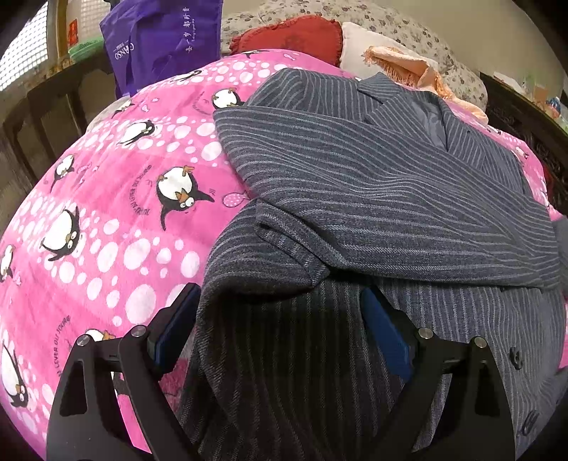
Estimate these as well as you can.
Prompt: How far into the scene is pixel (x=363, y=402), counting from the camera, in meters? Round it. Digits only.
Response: 0.07

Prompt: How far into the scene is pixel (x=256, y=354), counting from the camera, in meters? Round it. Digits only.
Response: 0.08

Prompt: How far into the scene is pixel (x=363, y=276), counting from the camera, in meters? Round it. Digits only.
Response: 0.11

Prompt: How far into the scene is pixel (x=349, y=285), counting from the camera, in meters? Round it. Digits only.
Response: 0.11

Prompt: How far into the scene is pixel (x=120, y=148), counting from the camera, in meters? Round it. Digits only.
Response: 0.17

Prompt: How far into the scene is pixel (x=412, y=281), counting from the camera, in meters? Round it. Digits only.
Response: 0.10

